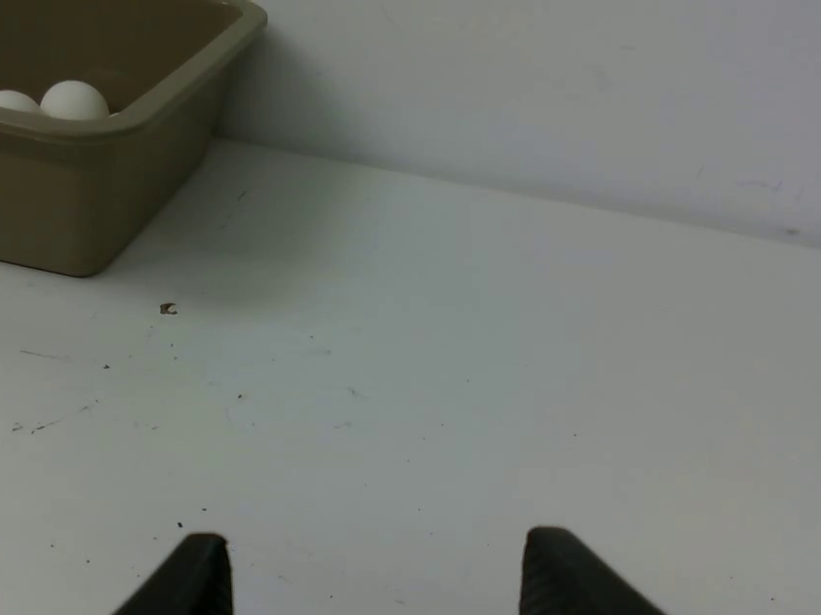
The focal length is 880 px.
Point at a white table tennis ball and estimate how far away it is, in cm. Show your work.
Pixel: (73, 100)
Edge pixels: (42, 100), (104, 100)
Span in the image = 104 - 42 = 62 px
Physical span: about 3.5 cm
Distance = focal length * physical span / span in the image = 880 * 3.5 / 62 = 49.7 cm
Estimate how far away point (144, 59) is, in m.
0.551
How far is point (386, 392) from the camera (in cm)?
39.2
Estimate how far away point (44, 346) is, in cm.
39.4
